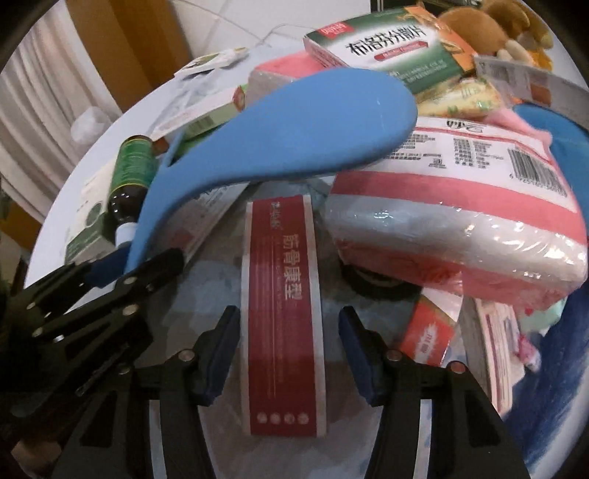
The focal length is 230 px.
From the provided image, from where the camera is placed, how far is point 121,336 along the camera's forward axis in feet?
0.204

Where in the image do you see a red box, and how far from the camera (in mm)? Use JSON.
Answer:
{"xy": [284, 324], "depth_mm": 110}

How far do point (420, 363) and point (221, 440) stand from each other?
125 mm

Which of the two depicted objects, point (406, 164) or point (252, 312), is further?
point (252, 312)

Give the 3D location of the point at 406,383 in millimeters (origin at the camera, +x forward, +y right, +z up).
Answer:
(56, 37, -42)

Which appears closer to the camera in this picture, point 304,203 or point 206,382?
point 206,382

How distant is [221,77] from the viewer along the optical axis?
13.37 inches

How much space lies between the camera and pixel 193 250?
158 mm

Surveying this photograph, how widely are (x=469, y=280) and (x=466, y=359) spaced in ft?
0.258

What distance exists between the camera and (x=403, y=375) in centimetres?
6.0

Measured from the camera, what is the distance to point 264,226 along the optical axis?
5.39 inches

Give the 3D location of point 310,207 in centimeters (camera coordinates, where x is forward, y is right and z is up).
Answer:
(13.7, 1.2, 2.6)

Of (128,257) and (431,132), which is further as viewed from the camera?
(128,257)

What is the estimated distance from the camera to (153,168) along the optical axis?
0.586 feet

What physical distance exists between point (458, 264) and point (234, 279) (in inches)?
5.09

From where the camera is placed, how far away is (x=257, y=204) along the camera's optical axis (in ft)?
0.478

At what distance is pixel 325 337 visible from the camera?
0.124 m
